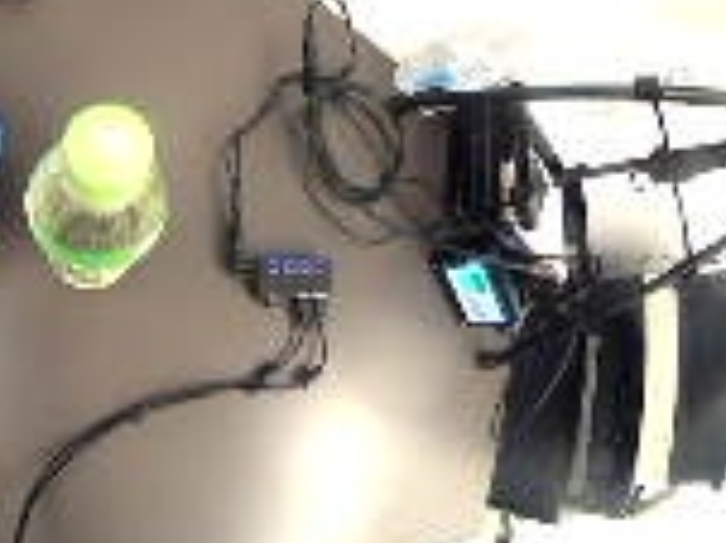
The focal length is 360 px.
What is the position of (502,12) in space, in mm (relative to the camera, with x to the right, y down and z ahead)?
(194, -338, 400)

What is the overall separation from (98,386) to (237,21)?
0.408 m

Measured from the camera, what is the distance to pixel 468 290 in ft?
1.727

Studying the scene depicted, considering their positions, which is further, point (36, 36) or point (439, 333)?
point (439, 333)

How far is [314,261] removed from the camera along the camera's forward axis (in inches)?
14.50

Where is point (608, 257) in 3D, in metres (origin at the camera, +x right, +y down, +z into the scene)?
(0.678, -0.037, 0.904)

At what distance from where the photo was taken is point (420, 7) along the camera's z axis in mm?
428

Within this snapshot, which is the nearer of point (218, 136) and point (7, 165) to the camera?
point (7, 165)

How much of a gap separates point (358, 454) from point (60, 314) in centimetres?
35.6

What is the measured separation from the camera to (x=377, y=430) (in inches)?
17.38

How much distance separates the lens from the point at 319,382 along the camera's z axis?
387 millimetres

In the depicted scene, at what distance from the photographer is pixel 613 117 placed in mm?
527

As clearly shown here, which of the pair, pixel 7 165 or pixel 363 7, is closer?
pixel 7 165

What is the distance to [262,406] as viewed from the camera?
0.337 meters

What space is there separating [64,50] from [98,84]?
0.050 metres

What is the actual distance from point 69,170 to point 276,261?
0.848 ft

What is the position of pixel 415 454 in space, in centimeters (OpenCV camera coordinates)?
(8.0, 26.0, 48.7)

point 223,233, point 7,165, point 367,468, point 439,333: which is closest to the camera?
point 7,165

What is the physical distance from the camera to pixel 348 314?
0.425 metres

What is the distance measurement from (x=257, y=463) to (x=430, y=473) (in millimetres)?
300

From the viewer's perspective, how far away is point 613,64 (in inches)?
16.36

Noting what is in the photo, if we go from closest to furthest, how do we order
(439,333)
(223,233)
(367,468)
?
(223,233)
(367,468)
(439,333)

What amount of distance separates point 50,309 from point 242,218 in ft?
0.632
